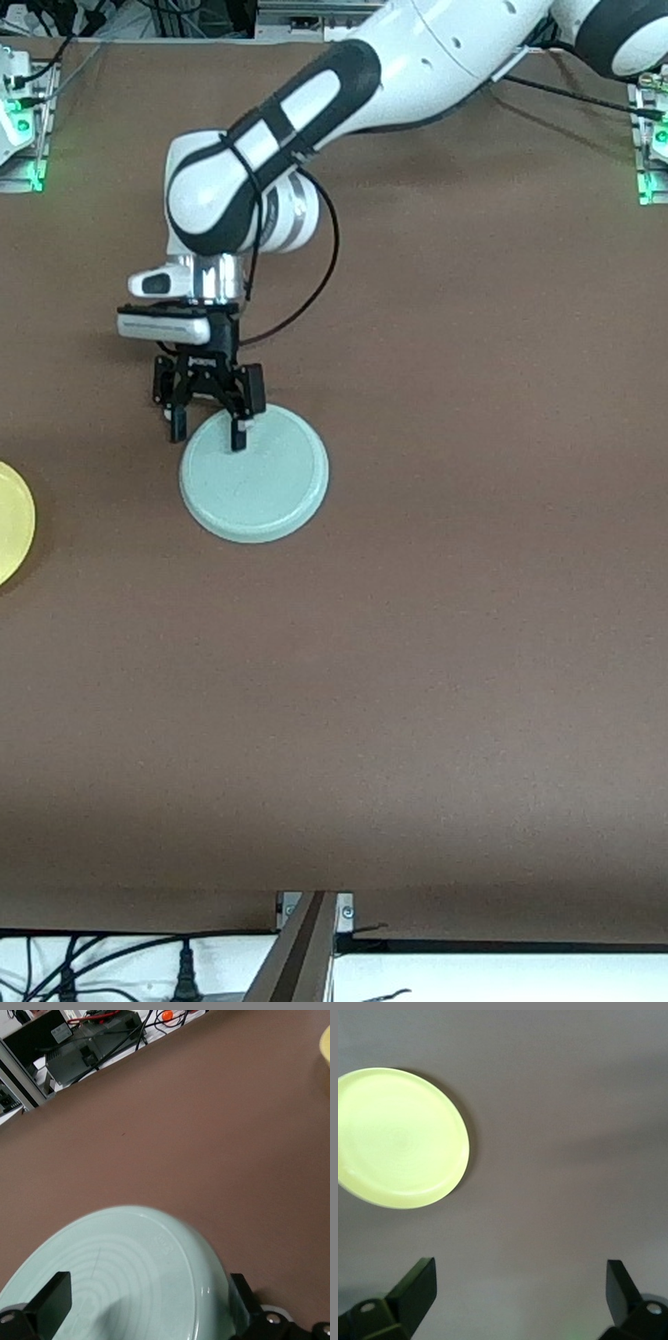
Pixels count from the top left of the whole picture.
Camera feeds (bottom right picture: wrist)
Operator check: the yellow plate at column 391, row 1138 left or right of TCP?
left
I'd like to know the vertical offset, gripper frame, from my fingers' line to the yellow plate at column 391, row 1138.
up by 6.5 cm
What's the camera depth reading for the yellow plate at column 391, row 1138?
37.0 cm
